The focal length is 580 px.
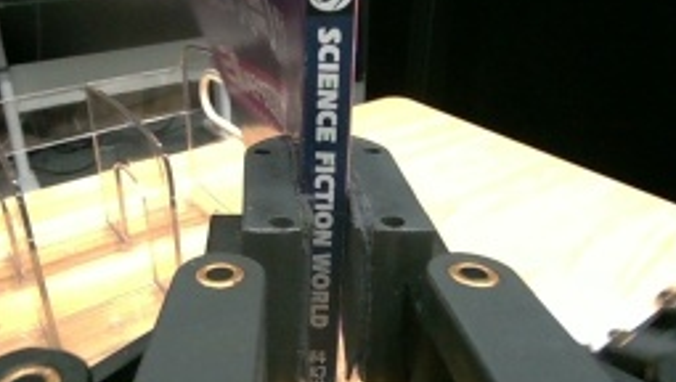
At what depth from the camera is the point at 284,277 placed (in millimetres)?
79

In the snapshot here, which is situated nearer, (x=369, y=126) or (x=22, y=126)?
(x=22, y=126)

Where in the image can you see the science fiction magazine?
(316, 99)

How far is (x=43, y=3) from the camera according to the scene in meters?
1.738

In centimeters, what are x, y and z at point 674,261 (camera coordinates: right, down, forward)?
(24.6, 5.1, 46.9)

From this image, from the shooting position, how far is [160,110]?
0.436m

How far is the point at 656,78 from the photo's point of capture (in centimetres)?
132.7

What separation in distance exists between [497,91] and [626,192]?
1.146 metres

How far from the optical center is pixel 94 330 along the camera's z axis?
1.155ft

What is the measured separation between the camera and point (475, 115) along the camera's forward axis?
1.742 metres

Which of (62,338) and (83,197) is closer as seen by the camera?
(62,338)

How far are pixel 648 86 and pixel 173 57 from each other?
1431 mm

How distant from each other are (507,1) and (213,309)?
1634 millimetres

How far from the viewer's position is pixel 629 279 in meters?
0.446

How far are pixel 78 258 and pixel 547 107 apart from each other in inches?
54.19

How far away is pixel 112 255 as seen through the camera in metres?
0.426

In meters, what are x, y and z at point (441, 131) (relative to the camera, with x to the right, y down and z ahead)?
(0.113, -0.068, 0.666)

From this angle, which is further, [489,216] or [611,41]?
[611,41]
